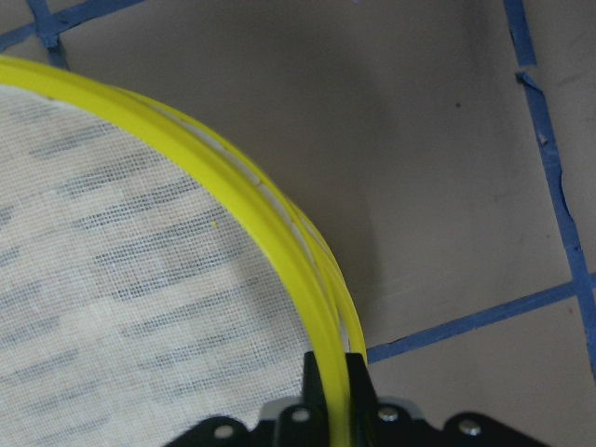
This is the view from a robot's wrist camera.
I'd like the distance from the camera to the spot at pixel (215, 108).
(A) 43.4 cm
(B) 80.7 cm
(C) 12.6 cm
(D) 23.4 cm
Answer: D
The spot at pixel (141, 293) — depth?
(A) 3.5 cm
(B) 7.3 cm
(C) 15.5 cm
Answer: C
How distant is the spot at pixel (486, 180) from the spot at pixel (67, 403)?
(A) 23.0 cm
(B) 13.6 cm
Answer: A
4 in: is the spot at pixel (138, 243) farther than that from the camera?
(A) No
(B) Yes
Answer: B
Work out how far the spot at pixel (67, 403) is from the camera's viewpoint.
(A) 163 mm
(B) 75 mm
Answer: A
